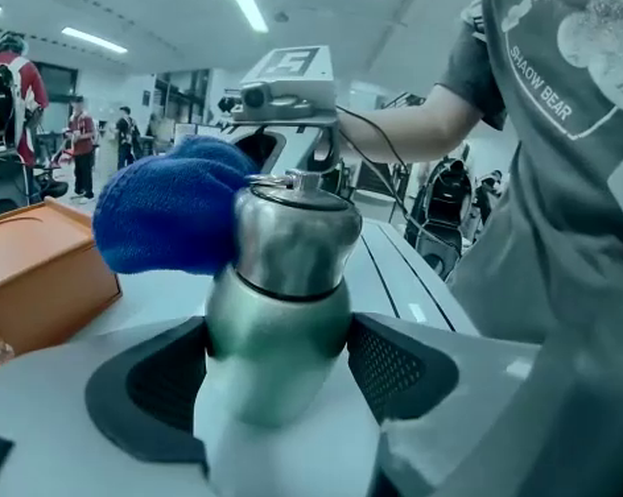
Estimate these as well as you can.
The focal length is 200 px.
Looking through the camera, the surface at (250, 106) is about 14.0 centimeters away.
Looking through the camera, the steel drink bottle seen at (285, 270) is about 6.2 centimeters away.
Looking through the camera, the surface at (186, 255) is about 7.4 centimeters away.
